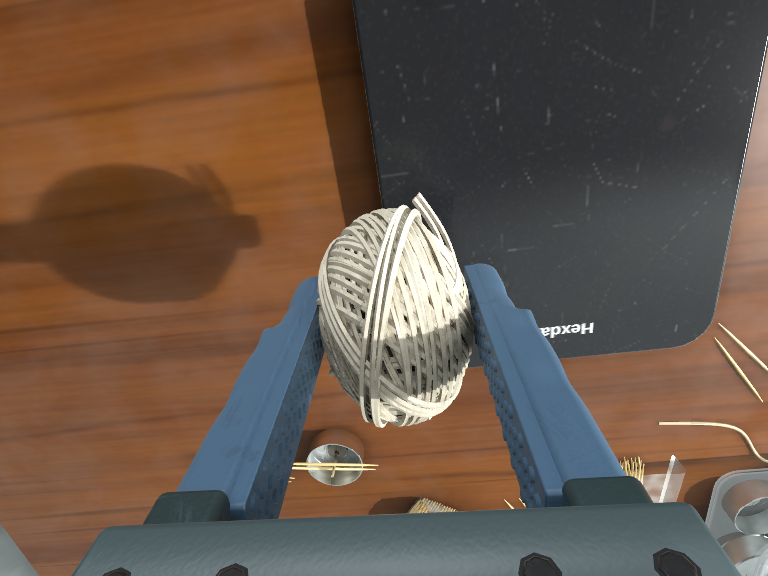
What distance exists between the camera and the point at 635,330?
0.794ft

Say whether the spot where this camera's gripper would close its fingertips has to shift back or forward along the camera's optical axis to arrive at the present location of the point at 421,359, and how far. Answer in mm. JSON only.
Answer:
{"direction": "back", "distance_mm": 47}

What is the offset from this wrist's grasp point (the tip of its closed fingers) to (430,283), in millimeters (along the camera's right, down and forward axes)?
(7, -2, -49)

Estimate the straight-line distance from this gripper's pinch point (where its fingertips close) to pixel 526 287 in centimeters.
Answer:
9.6

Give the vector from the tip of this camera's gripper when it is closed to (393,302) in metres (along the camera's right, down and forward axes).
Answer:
(-0.003, 0.003, -0.052)

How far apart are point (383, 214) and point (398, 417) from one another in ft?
0.205

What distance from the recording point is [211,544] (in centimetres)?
5.8

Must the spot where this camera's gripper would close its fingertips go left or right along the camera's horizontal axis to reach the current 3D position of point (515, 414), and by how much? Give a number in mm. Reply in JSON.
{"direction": "right", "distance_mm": 22}

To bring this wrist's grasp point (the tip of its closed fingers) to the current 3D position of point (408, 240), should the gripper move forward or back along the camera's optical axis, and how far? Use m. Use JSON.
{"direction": "back", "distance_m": 0.045}

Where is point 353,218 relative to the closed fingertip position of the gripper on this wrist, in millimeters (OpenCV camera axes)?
(-22, -39, 70)

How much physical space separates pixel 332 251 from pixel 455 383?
5.5cm

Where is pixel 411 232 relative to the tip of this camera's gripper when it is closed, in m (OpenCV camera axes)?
(0.003, -0.017, -0.043)

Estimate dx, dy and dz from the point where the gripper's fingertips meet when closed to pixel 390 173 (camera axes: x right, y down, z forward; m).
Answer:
(-0.002, -0.056, 0.042)

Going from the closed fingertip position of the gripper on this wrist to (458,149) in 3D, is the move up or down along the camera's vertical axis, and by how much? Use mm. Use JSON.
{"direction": "up", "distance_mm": 65}

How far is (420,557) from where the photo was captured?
2.12 inches

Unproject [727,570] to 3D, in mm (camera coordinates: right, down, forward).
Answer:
(38, 31, 49)

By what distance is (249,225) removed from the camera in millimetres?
242

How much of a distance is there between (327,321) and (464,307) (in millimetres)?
40

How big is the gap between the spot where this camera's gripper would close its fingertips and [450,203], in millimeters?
69

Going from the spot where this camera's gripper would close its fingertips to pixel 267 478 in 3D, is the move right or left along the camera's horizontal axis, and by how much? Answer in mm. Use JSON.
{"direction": "left", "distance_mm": 28}
